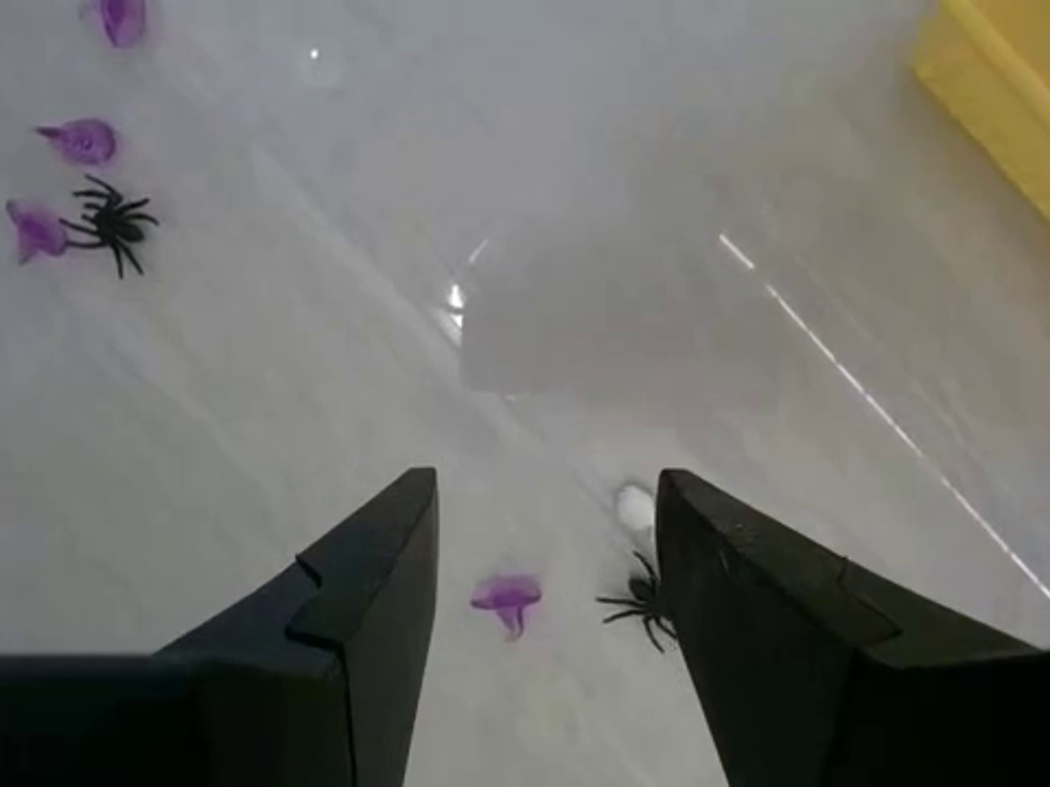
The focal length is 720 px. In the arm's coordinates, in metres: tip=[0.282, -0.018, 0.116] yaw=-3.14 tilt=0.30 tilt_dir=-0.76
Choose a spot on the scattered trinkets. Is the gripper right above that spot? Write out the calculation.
Scattered trinkets: at (127, 226)
Spot straight below the gripper: (617, 394)
Gap right in the image ≈ -0.164 m
Gap up in the image ≈ 0.053 m
Image right, in the arm's axes = (cos(yaw), sin(yaw)) = (cos(-3.14), sin(-3.14)) = (-1.000, -0.002)
Image up, in the arm's axes = (-sin(yaw), cos(yaw)) = (0.002, -1.000)
Move = gap right × image right + gap up × image up = -0.164 × (-1.000, -0.002) + 0.053 × (0.002, -1.000) = (0.164, -0.053) m
New position = tip + move = (0.282, -0.018) + (0.164, -0.053) = (0.446, -0.071) m
Length of the move = √(0.164² + (-0.053)²) = 0.172 m
Lined up (within 0.02 m)? 0.172 ≥ 0.02, so no
